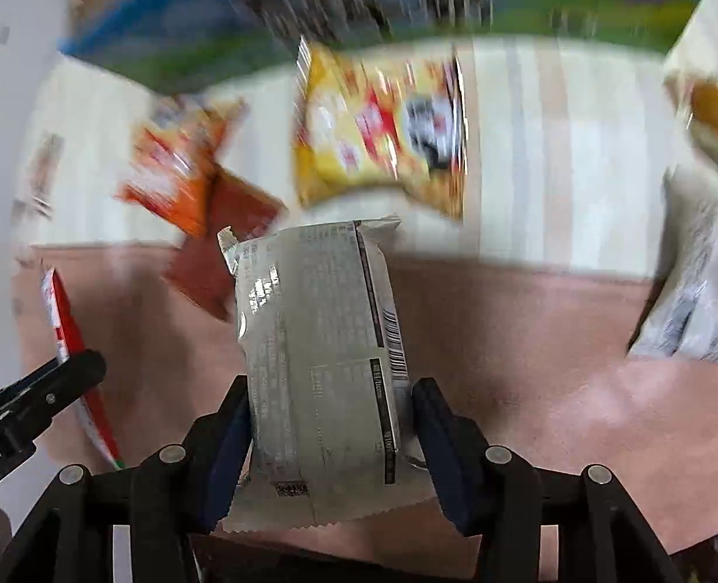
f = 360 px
The distance between the lens and the spot at (378, 189) is 0.21 m.
How much farther the spot at (563, 155) is than the spot at (387, 471) from the camera: 0.06 m.
The z-distance from the camera to the spot at (466, 40) is 0.17 m.
The range from the camera to the spot at (467, 214) is 0.19 m.
From where the picture was taken, the spot at (174, 77) is about 0.23 m away.
The depth of the spot at (298, 171) is 0.22 m.
